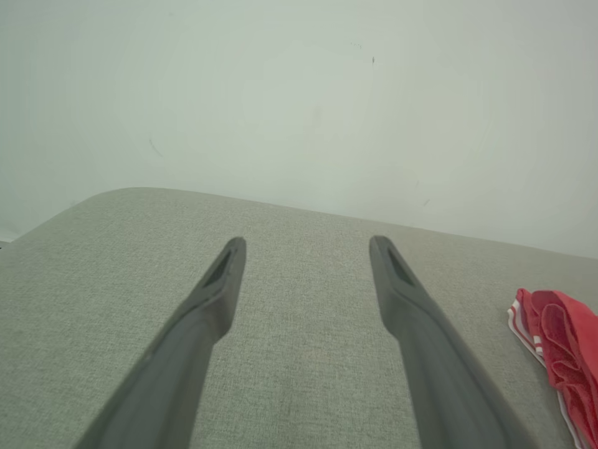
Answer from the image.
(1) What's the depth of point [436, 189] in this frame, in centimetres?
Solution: Close to 64 centimetres.
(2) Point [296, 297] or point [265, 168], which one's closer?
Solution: Point [296, 297], it seems.
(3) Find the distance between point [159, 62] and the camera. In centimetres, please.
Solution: It's 55 centimetres away.
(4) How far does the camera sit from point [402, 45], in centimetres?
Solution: Approximately 53 centimetres.
